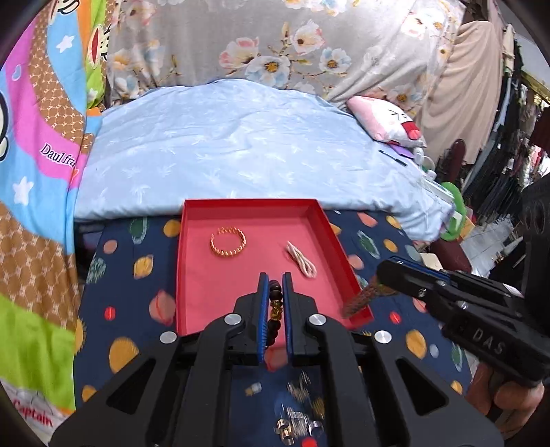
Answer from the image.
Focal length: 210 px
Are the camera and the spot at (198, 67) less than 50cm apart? No.
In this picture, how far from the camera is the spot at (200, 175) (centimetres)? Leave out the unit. 39.7
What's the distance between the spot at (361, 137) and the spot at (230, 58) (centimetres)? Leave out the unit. 70.9
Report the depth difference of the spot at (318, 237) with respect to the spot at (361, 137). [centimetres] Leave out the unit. -43.8
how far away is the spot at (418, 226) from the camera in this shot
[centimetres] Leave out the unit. 53.9
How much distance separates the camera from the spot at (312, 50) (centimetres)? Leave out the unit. 75.3
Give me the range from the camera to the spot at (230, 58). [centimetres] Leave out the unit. 75.2
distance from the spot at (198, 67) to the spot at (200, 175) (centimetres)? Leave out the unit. 75.9
